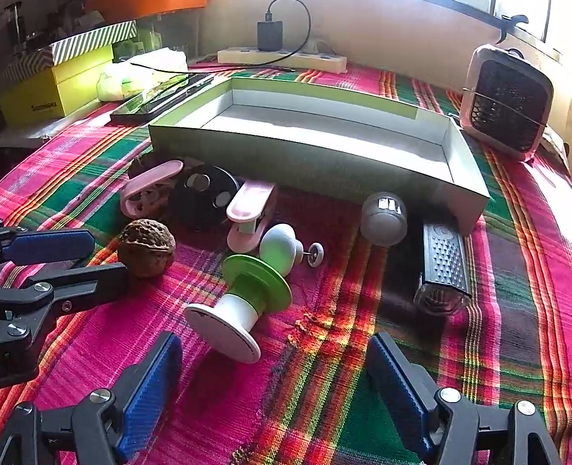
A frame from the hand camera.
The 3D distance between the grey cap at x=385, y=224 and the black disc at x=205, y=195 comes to 4.0 inches.
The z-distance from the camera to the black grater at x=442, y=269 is 4.9 inches.
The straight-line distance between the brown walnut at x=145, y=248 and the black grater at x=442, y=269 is 5.6 inches.
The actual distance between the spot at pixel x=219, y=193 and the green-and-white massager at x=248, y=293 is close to 3.0 inches.
